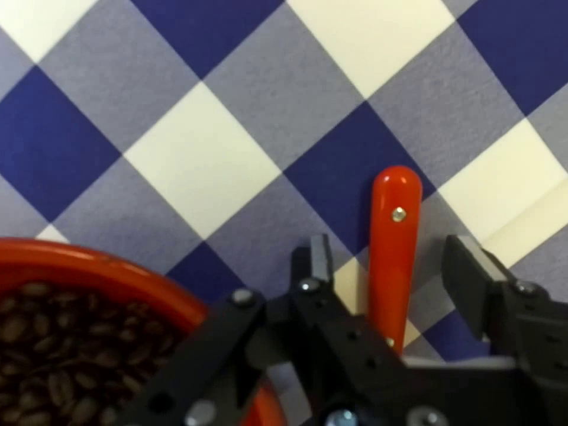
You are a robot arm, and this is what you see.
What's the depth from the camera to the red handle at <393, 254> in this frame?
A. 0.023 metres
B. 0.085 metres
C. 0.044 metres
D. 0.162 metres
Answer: D.
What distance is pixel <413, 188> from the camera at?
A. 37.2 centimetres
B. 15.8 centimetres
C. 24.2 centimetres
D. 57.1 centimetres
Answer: B.
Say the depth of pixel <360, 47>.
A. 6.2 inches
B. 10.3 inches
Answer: A.
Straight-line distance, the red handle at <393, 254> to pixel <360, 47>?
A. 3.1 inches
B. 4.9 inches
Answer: A.
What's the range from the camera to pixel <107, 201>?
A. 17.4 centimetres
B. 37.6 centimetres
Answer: A.
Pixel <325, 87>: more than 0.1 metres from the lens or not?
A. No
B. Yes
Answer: B.
